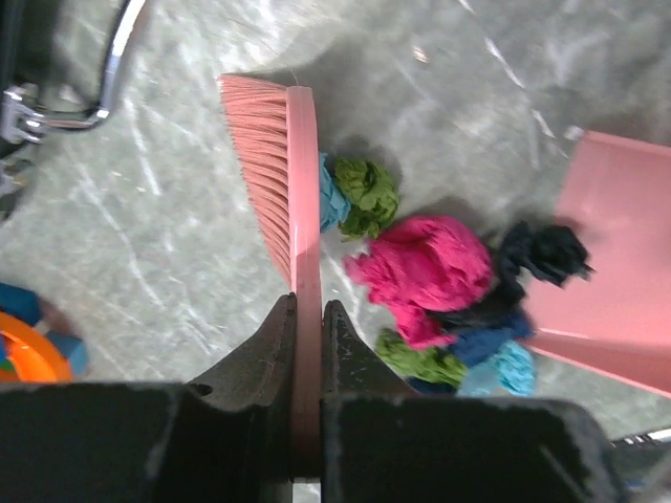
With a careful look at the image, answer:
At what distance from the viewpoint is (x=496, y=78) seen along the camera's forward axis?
203mm

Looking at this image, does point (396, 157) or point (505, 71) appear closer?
point (505, 71)

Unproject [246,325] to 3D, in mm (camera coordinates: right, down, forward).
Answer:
(-66, 55, 337)

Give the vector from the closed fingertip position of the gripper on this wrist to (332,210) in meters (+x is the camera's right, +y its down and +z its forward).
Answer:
(0.005, -0.039, 0.081)

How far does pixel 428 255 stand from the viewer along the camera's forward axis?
24.1cm

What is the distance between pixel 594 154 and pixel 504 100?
0.053 m

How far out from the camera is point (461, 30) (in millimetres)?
194

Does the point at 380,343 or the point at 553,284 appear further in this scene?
the point at 380,343

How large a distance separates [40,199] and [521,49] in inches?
11.60

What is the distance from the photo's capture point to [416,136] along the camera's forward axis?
22.6 cm

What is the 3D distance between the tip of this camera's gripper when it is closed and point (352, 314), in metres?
0.165

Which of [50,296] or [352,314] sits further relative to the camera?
[50,296]

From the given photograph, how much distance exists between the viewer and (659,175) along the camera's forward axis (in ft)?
0.711

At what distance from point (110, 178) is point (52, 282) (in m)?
0.126

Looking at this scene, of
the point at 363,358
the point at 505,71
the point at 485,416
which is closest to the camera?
the point at 485,416

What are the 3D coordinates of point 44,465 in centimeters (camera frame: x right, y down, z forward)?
(-2.0, 1.5, 3.1)

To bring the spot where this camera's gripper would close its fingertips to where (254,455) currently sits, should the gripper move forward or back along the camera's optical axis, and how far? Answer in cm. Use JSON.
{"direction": "back", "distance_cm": 9.8}

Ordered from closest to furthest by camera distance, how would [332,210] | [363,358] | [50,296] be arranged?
[363,358] < [332,210] < [50,296]

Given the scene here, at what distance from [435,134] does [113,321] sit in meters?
0.288

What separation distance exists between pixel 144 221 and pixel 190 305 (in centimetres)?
7.5

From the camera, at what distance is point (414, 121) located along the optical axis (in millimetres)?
221

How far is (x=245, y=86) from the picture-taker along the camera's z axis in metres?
0.210

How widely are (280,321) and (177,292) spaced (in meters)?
0.233

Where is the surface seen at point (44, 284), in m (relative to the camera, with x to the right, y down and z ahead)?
(-0.224, 0.025, 0.346)

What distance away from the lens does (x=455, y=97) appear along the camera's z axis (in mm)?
211

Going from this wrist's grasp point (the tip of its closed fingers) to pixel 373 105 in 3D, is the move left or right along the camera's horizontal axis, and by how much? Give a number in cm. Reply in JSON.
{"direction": "right", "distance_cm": 2.5}

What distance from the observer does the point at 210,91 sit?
0.229m
